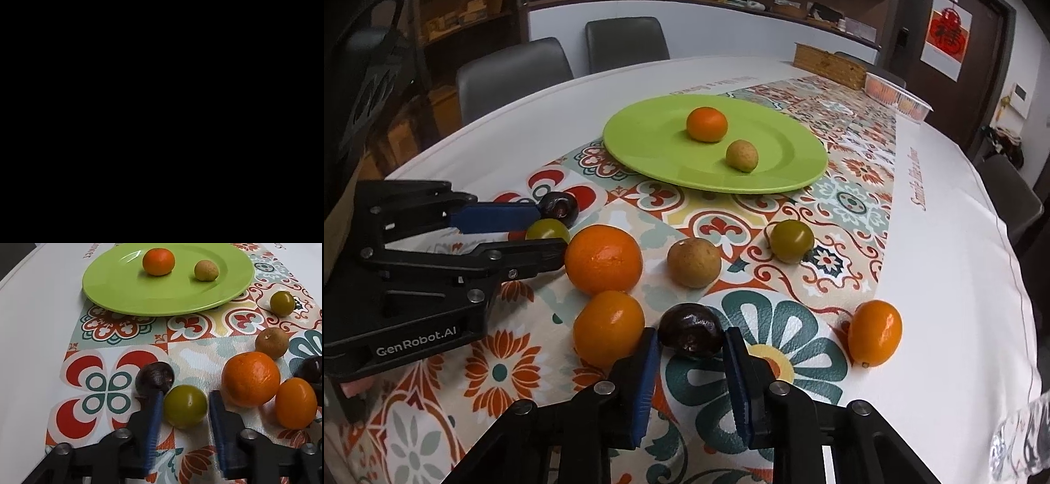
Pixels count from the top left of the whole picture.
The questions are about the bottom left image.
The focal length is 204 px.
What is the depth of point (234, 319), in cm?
19.8
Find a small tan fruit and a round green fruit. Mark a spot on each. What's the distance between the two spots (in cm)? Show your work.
Small tan fruit: pixel (206, 270), depth ≈ 22.0 cm
Round green fruit: pixel (185, 406), depth ≈ 11.8 cm
Difference across the image ≈ 12.4 cm
Depth difference = 22.0 - 11.8 = 10.2 cm
Straight-line distance = √(difference across the image² + depth difference²) = √(12.4² + 10.2²) = 16.1 cm
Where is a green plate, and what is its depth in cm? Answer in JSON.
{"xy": [121, 292], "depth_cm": 21.9}
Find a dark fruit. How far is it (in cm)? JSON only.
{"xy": [155, 377], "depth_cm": 13.1}
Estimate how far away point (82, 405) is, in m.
0.138
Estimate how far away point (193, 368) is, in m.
0.161
